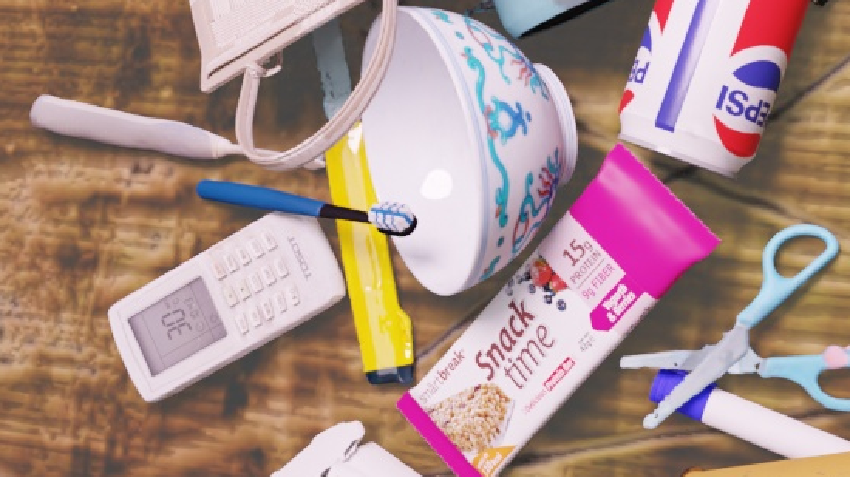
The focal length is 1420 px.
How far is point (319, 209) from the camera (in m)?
0.743
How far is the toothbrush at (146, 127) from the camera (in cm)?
80.5
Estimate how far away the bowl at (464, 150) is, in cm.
71.0
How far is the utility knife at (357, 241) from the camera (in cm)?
77.1
